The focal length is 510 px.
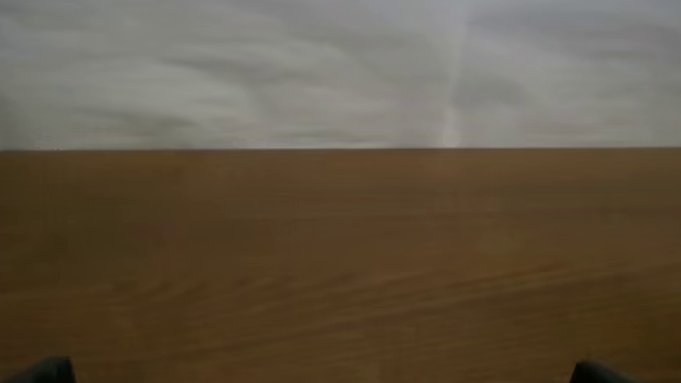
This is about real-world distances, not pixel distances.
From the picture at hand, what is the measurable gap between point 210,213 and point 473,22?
0.382m

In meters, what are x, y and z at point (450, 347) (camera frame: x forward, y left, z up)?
(0.353, -0.076, -0.109)

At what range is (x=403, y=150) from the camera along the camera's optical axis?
0.668m

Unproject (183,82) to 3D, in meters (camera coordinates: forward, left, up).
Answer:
(0.591, 0.184, 0.129)

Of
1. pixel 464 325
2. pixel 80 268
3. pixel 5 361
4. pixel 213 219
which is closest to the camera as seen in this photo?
pixel 5 361

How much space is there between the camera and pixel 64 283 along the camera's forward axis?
0.381 meters

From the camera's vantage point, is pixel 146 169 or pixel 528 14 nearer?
pixel 146 169

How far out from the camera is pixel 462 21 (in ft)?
2.012

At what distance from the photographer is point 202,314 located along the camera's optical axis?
0.363 m

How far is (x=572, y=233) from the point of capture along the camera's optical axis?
50.7cm

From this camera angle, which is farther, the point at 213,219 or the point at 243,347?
the point at 213,219

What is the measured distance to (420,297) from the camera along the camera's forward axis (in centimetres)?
40.0

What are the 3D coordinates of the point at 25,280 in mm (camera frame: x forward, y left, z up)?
(382, 247, -70)

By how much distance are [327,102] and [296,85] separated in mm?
45

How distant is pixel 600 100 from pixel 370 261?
0.447 metres

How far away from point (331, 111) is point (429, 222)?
212 mm

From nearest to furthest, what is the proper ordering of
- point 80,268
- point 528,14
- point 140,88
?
point 80,268, point 140,88, point 528,14

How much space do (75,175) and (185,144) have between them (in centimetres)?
13.5

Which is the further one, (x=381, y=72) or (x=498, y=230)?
(x=381, y=72)

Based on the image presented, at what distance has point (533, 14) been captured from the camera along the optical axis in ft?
2.047

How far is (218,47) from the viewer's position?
22.82 inches

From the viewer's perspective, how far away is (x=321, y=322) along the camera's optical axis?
1.199 feet

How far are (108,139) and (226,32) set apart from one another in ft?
0.640
